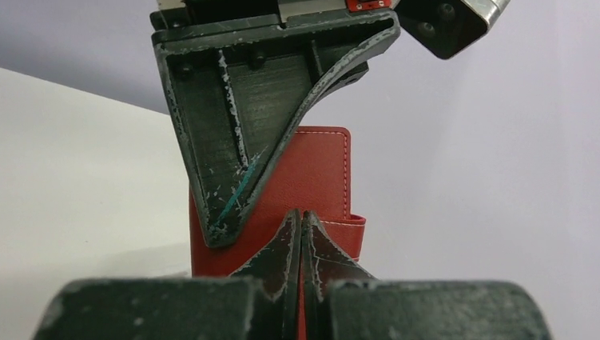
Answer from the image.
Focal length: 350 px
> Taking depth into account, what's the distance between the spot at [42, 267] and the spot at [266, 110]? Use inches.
Around 15.3 in.
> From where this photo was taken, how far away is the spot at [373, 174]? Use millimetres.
It's 775 mm away.
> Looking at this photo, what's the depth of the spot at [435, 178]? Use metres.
Close to 0.717 m.
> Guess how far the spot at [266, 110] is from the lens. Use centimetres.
Somewhere near 14.9 cm.
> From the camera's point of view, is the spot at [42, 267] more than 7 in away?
Yes.
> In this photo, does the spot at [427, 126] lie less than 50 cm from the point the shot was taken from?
No.
